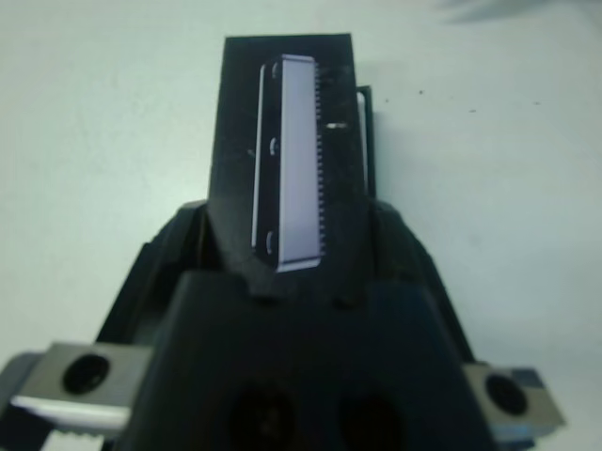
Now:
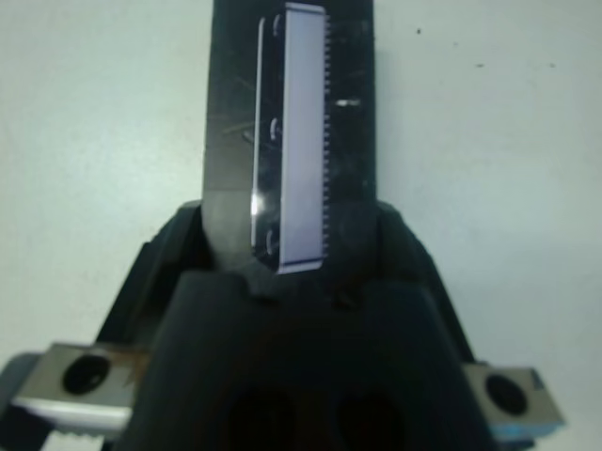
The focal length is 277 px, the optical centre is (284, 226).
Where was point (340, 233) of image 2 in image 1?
moved
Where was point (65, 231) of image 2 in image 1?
hidden
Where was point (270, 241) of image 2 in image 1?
moved
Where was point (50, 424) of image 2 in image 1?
on the gripper
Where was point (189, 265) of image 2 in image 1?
on the gripper
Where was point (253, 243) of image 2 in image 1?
moved
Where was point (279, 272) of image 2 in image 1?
moved
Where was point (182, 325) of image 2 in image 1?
on the gripper
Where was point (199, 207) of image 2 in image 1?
on the gripper
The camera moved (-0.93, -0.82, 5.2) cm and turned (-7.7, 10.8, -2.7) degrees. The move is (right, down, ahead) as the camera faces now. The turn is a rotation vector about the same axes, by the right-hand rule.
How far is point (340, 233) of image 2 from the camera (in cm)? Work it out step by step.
Same point in image 1: it moved, so can't triangulate
Estimated depth ~ 9.1 cm
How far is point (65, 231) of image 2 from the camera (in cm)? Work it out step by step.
Same point in image 1: hidden, so can't triangulate
Estimated depth ~ 13.4 cm
